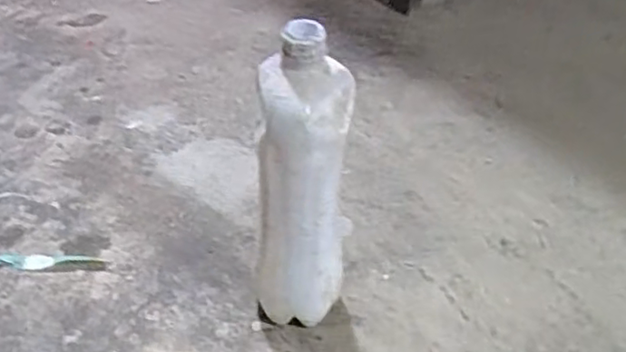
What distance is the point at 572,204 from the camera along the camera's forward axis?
741 millimetres

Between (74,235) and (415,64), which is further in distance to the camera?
(415,64)

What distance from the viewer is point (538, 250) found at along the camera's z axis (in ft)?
2.255

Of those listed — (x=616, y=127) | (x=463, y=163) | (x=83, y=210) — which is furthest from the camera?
(x=616, y=127)

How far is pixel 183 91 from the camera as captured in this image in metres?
0.834

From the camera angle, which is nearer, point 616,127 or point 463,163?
point 463,163

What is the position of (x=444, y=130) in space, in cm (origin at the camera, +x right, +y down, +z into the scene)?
(16.5, -5.8, 81.6)

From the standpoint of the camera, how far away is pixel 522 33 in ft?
3.469

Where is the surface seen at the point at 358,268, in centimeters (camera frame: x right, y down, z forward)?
(4.6, 9.2, 65.0)

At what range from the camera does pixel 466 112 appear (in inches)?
33.74

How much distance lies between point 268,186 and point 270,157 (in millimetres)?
30

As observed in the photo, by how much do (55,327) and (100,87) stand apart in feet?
1.173

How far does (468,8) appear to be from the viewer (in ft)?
3.714

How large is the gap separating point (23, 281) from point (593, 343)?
53.4 cm

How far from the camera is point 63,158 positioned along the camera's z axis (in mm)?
731

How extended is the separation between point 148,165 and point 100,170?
5.4 cm

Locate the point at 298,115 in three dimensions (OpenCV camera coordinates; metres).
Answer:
(-0.010, -0.040, 0.431)

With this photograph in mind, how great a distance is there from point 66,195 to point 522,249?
49.1 cm

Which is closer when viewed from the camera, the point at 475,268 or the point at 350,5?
the point at 475,268

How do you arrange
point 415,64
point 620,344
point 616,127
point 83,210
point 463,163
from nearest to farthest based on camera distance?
point 620,344, point 83,210, point 463,163, point 616,127, point 415,64

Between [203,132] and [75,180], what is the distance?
0.164 meters

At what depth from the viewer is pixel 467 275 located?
65.7cm

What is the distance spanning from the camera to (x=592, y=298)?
25.37 inches
